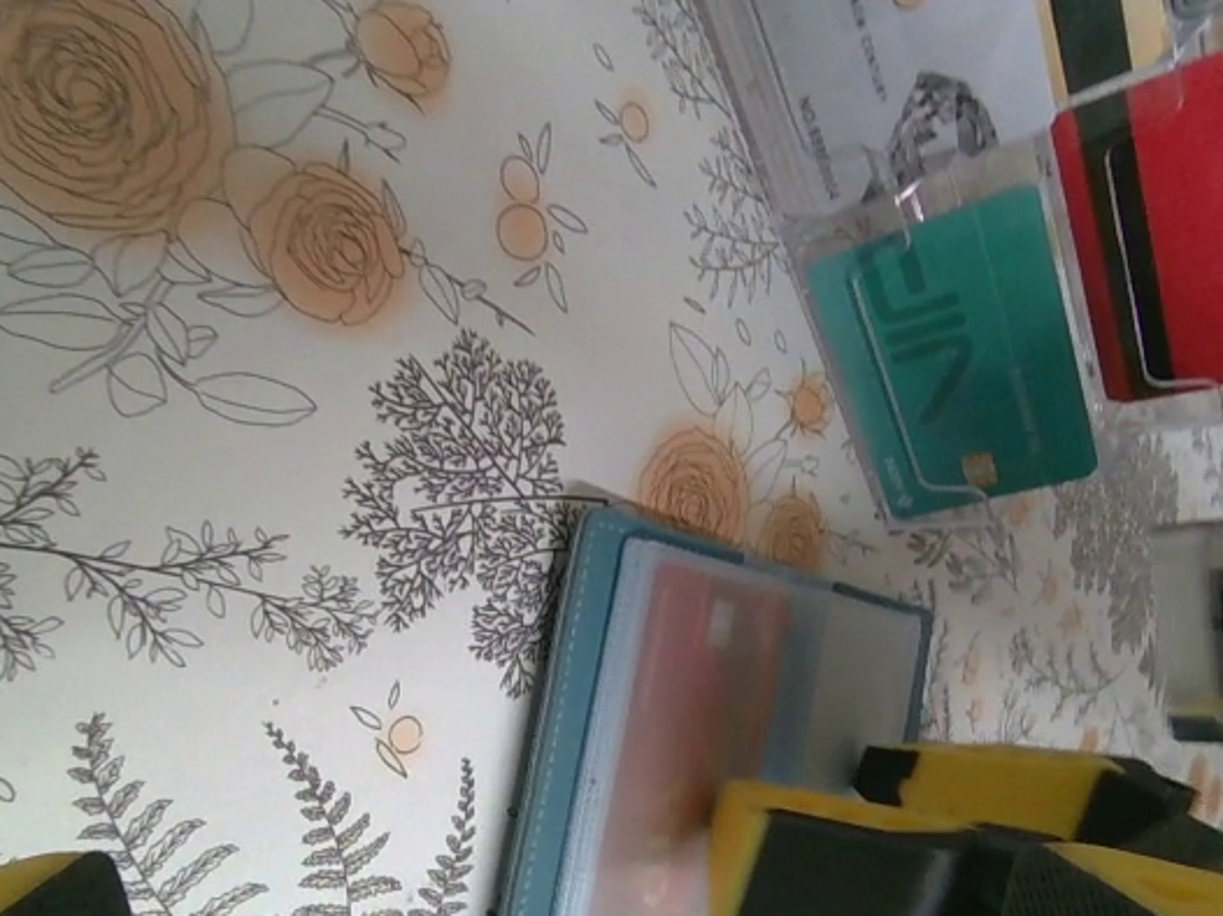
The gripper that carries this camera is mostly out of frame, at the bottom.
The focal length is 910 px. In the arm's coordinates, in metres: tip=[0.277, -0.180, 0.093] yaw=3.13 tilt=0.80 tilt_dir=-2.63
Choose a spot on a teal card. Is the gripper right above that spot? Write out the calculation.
Teal card: at (945, 326)
Going straight down, the gripper lands at: (251, 736)
Gap right in the image ≈ 0.176 m
Gap up in the image ≈ 0.081 m
Image right, in the arm's axes = (cos(yaw), sin(yaw)) = (cos(3.13), sin(3.13)) = (-1.000, 0.012)
Image up, in the arm's axes = (-sin(yaw), cos(yaw)) = (-0.012, -1.000)
Move = gap right × image right + gap up × image up = 0.176 × (-1.000, 0.012) + 0.081 × (-0.012, -1.000) = (-0.177, -0.079) m
Goal = tip + move = (0.277, -0.180) + (-0.177, -0.079) = (0.100, -0.259) m
Length of the move = √((-0.177)² + (-0.079)²) = 0.194 m
Lined up (within 0.02 m)? 0.194 ≥ 0.02, so no
